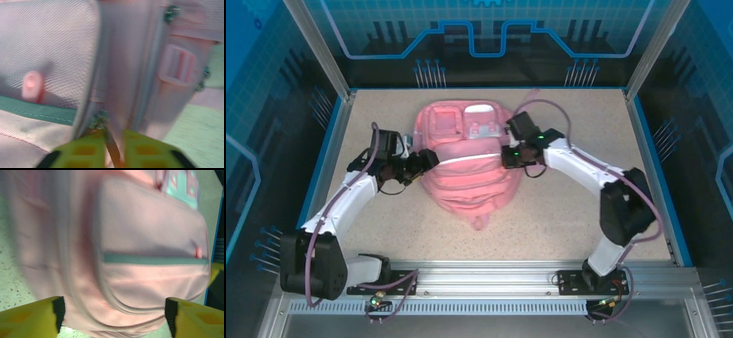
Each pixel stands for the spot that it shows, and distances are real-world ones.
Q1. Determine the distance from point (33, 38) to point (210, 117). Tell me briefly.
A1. About 22.1 cm, straight-line.

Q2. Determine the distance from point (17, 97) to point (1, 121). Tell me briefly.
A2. About 2.3 cm, straight-line.

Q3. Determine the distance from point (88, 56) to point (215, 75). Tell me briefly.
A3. About 16.2 cm, straight-line.

